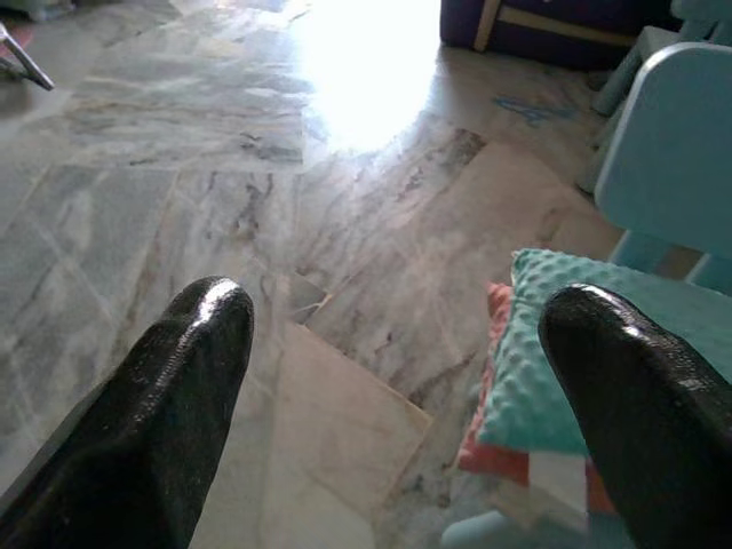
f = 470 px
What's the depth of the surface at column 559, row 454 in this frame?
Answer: about 0.406 meters
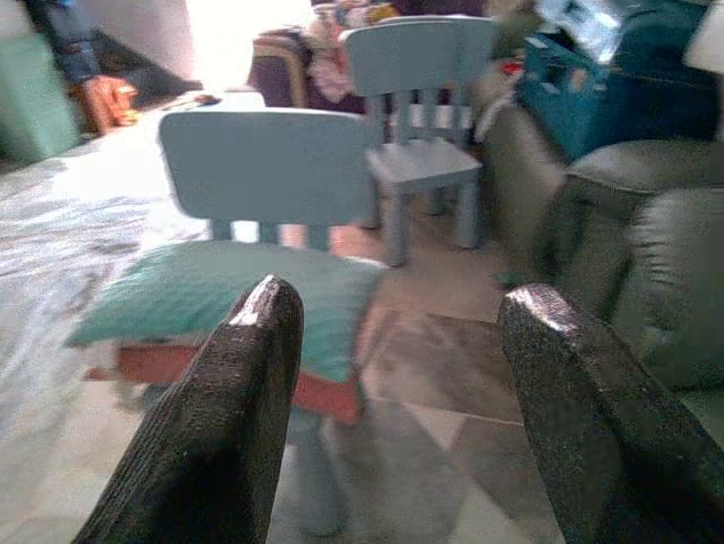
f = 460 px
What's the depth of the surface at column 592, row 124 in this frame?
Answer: about 0.858 meters
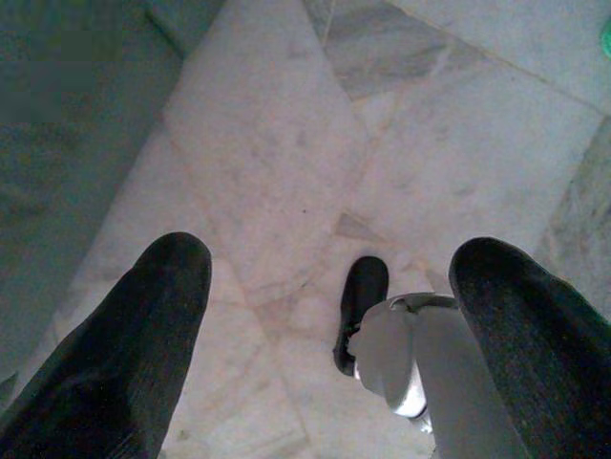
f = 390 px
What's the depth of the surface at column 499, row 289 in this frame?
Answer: about 0.082 meters
